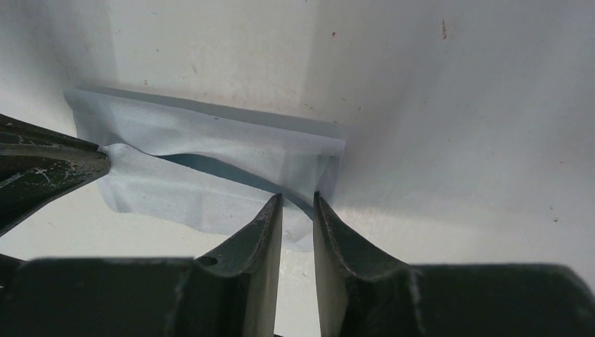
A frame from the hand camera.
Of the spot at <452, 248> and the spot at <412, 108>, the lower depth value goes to the spot at <412, 108>.
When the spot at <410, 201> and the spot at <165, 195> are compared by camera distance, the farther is the spot at <165, 195>.
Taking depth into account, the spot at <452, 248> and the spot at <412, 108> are 0.078 m apart.
